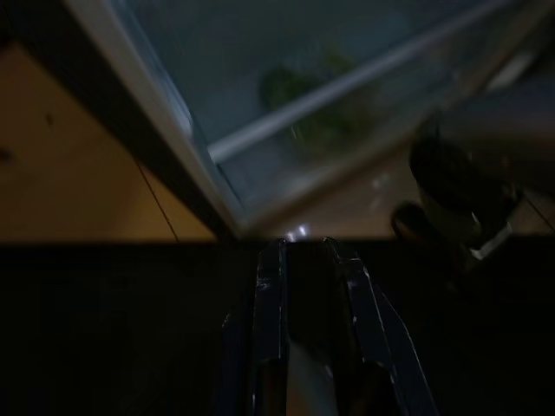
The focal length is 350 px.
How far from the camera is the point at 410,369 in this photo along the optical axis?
63 mm

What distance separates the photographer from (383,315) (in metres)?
0.07

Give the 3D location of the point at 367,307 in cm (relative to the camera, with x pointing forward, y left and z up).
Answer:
(7.3, -1.9, -2.1)

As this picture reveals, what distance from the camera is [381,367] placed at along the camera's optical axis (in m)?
0.06

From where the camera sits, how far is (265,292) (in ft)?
0.25

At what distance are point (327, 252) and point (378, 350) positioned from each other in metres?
0.04

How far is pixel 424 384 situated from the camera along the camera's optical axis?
62mm

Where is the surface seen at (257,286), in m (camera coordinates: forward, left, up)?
(0.078, 0.004, -0.018)

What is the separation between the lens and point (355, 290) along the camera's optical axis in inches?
3.02

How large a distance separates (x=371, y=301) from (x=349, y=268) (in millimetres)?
11

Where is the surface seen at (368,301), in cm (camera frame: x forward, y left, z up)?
(7.5, -2.0, -2.0)

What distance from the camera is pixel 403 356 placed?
0.07 m

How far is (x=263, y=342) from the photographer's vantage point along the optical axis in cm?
6.6

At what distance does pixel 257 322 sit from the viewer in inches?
2.76
